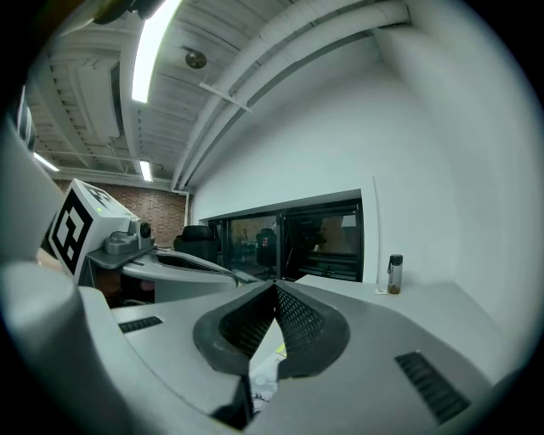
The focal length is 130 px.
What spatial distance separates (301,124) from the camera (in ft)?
3.653

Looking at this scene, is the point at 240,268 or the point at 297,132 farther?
the point at 240,268

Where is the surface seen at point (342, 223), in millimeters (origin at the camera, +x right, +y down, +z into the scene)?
(655, 35, 1158)

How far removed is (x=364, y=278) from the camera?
2.217 ft

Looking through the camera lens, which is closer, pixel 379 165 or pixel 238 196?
pixel 379 165

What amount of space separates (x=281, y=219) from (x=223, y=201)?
1096mm

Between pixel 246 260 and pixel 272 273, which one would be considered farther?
pixel 246 260

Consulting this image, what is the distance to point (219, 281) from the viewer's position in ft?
0.351

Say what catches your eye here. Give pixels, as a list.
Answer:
- book (270, 361)

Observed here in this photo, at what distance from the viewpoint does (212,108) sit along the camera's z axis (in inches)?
41.26

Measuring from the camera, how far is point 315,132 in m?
1.005

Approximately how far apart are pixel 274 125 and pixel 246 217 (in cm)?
153.3

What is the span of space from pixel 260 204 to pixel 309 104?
1.208 m

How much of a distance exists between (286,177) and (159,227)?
13.690ft

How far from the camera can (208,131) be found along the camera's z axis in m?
1.439

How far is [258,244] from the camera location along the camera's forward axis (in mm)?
2012

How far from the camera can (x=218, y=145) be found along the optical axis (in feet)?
6.943

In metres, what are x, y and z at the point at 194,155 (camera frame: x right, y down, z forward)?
(-1.481, -1.170, 2.007)
